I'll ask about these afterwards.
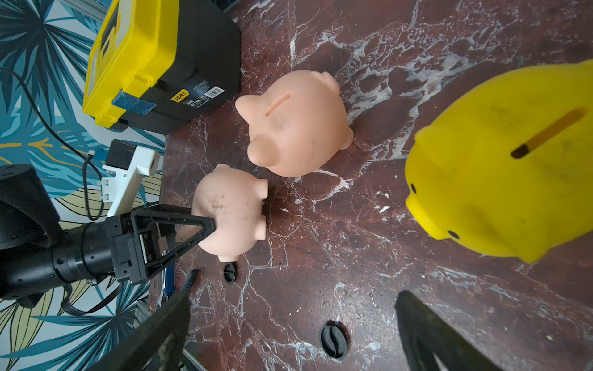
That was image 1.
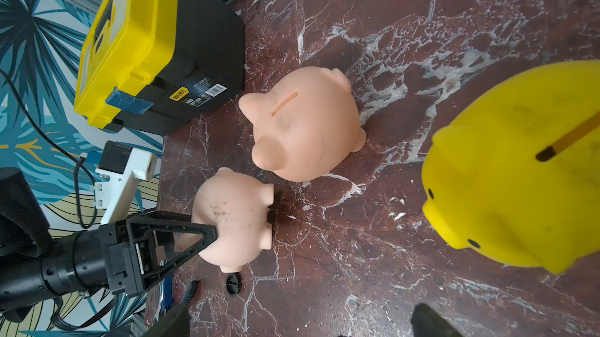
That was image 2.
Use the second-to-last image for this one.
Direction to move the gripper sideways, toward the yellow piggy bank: right.
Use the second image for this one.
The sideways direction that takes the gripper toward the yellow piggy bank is right.
